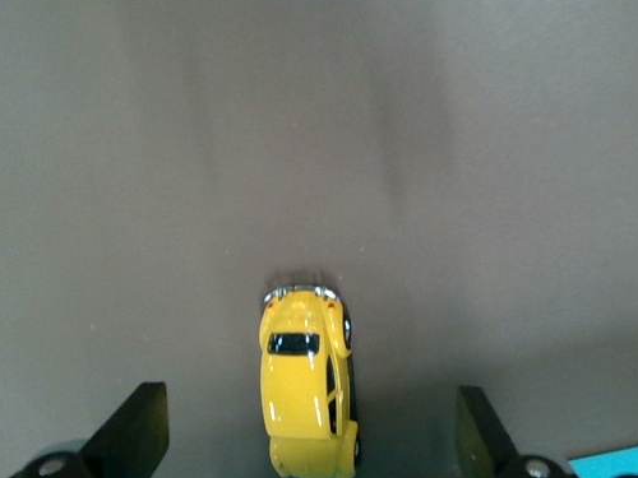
- Does the camera see the point at column 190, row 65 at a greater distance than the point at column 156, row 370?
- no
- what is distance of the point at column 370, row 284 to the camera
Answer in inches.
- approximately 10.3 inches
- How do the point at column 634, row 168 and the point at column 290, row 74 compare, which is closer to the camera?
- the point at column 634, row 168
- Please determine how far apart the point at column 156, row 370 and the point at column 190, row 65 are. Answer in inches.
- approximately 7.1 inches
- What's the length of the vector from the point at column 471, row 175 to the point at column 290, row 74 (inches)?
- approximately 4.1 inches
- What's the depth to the point at column 471, row 175 (inches)?
- approximately 9.4 inches
- Please tell me the depth of the point at column 425, row 370 as seen from the camera. Answer in inches.
- approximately 10.3 inches
